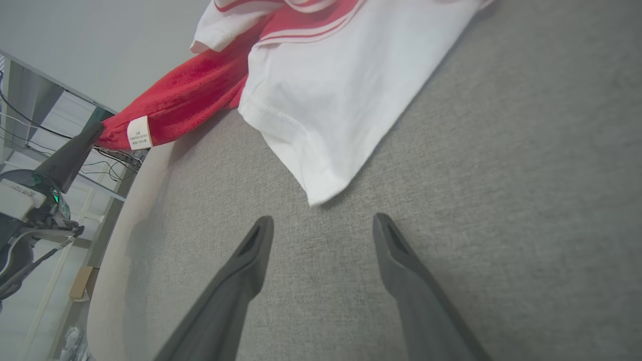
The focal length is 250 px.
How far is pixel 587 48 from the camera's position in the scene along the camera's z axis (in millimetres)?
81

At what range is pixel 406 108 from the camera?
119mm

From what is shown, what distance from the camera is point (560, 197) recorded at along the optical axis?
75 mm

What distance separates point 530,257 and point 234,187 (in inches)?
7.25

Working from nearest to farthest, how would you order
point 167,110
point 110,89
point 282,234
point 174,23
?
point 282,234 < point 167,110 < point 174,23 < point 110,89

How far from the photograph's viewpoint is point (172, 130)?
0.25 m

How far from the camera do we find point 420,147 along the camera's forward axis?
109mm

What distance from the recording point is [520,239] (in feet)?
0.26

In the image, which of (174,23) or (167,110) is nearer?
(167,110)

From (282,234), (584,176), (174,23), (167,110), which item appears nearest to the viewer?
(584,176)

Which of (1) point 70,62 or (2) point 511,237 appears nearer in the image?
(2) point 511,237

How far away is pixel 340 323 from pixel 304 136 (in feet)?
0.33

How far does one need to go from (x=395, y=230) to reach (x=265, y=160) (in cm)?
12.0

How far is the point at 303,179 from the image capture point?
0.14 metres

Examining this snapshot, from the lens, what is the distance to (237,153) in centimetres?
21.5

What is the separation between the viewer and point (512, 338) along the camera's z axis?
0.07 metres

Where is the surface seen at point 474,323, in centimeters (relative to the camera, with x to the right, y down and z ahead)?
(5.1, 4.1, 8.0)

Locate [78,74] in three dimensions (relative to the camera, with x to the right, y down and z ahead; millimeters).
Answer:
(-767, -398, 744)

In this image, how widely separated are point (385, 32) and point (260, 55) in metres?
0.09

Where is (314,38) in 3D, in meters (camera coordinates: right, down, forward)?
(-0.004, -0.097, 0.146)

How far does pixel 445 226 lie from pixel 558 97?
59 mm

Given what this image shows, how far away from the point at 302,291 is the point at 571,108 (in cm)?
13.1

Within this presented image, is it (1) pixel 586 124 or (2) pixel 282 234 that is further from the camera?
(2) pixel 282 234
